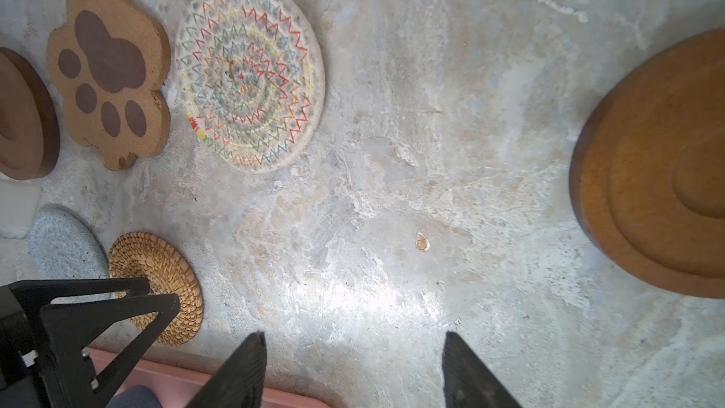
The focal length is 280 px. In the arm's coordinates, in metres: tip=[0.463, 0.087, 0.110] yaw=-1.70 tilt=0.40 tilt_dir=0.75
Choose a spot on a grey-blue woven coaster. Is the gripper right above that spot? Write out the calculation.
Grey-blue woven coaster: pixel (65, 243)
Where the gripper would land: (387, 244)
Gap right in the image ≈ -0.315 m
Gap up in the image ≈ -0.036 m
Image right, in the arm's axes = (cos(yaw), sin(yaw)) = (cos(-1.70), sin(-1.70)) = (-0.129, -0.992)
Image up, in the arm's axes = (-sin(yaw), cos(yaw)) = (0.992, -0.129)
Move = gap right × image right + gap up × image up = -0.315 × (-0.129, -0.992) + (-0.036) × (0.992, -0.129) = (0.005, 0.317) m
Target = tip + move = (0.463, 0.087) + (0.005, 0.317) = (0.468, 0.404) m
Distance to move = √(0.005² + 0.317²) = 0.317 m
Lined up (within 0.02 m)? 0.317 ≥ 0.02, so no
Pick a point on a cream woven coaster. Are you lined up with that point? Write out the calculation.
Cream woven coaster: pixel (251, 75)
Where the gripper would land: (387, 244)
Gap right in the image ≈ -0.086 m
Gap up in the image ≈ 0.098 m
Image right, in the arm's axes = (cos(yaw), sin(yaw)) = (cos(-1.70), sin(-1.70)) = (-0.129, -0.992)
Image up, in the arm's axes = (-sin(yaw), cos(yaw)) = (0.992, -0.129)
Move = gap right × image right + gap up × image up = -0.086 × (-0.129, -0.992) + 0.098 × (0.992, -0.129) = (0.108, 0.073) m
Target = tip + move = (0.463, 0.087) + (0.108, 0.073) = (0.571, 0.160) m
Distance to move = √(0.108² + 0.073²) = 0.130 m
Lined up (within 0.02 m)? 0.130 ≥ 0.02, so no
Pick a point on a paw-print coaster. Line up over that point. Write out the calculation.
Paw-print coaster: pixel (110, 71)
Where the gripper would land: (387, 244)
Gap right in the image ≈ -0.204 m
Gap up in the image ≈ 0.107 m
Image right, in the arm's axes = (cos(yaw), sin(yaw)) = (cos(-1.70), sin(-1.70)) = (-0.129, -0.992)
Image up, in the arm's axes = (-sin(yaw), cos(yaw)) = (0.992, -0.129)
Move = gap right × image right + gap up × image up = -0.204 × (-0.129, -0.992) + 0.107 × (0.992, -0.129) = (0.132, 0.189) m
Target = tip + move = (0.463, 0.087) + (0.132, 0.189) = (0.595, 0.276) m
Distance to move = √(0.132² + 0.189²) = 0.231 m
Lined up to begin with (within 0.02 m)? 0.231 ≥ 0.02, so no
